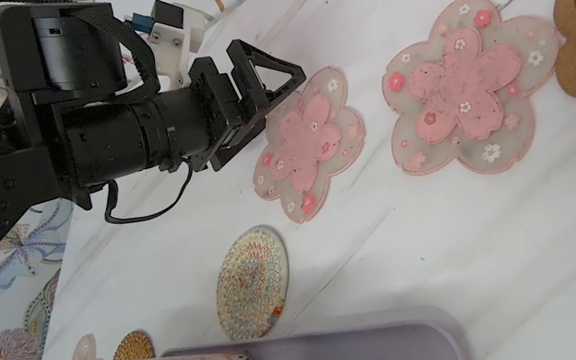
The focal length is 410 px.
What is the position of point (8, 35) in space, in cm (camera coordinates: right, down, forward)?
(-17.1, -8.7, 29.7)

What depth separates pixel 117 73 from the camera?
334mm

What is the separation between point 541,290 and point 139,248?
0.542 metres

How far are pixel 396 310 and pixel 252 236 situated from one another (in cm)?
19.6

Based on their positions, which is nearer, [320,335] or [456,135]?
[456,135]

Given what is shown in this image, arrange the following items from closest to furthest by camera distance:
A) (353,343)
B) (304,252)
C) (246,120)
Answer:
1. (353,343)
2. (246,120)
3. (304,252)

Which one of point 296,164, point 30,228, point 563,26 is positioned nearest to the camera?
point 563,26

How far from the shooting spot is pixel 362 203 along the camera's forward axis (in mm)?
366

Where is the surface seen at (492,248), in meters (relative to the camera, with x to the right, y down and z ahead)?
(0.144, 0.046, 0.271)

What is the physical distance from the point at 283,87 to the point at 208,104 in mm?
68

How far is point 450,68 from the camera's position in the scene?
327 millimetres

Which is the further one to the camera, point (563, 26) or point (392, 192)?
point (392, 192)

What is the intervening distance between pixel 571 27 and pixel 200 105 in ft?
1.004

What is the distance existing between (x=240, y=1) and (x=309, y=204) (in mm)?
393

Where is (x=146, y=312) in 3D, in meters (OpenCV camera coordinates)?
(-0.171, 0.155, 0.586)

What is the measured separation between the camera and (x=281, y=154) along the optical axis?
46.7 centimetres

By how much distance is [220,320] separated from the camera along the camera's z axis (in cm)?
47.3

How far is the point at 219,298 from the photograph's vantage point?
483 mm

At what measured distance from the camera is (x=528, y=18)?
284mm

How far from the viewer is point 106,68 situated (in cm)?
32.5

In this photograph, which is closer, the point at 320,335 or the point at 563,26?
the point at 563,26

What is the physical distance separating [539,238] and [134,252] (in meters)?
0.553

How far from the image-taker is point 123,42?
0.329 meters
